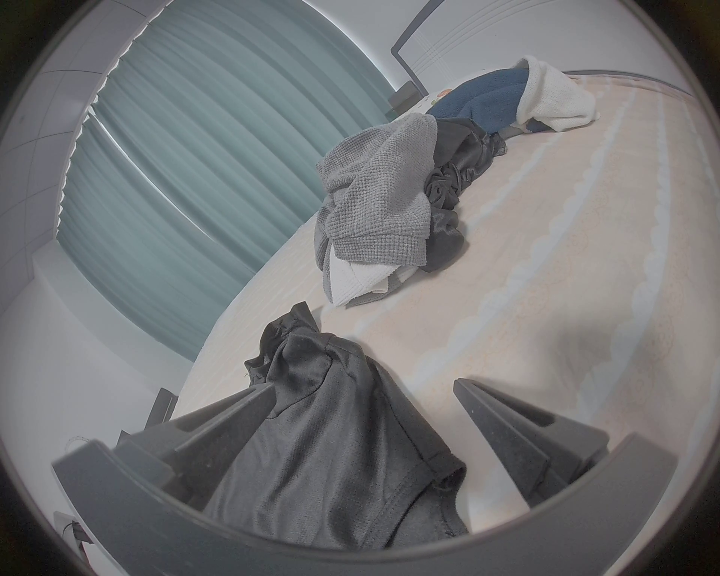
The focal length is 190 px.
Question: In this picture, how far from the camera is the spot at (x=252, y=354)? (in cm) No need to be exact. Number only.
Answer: 34

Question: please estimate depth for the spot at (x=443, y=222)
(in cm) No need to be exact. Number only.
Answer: 14

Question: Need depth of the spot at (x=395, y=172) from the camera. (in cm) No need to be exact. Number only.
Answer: 14

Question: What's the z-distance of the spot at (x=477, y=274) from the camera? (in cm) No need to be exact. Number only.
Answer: 13

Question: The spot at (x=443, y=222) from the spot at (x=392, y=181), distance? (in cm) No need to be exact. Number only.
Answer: 5

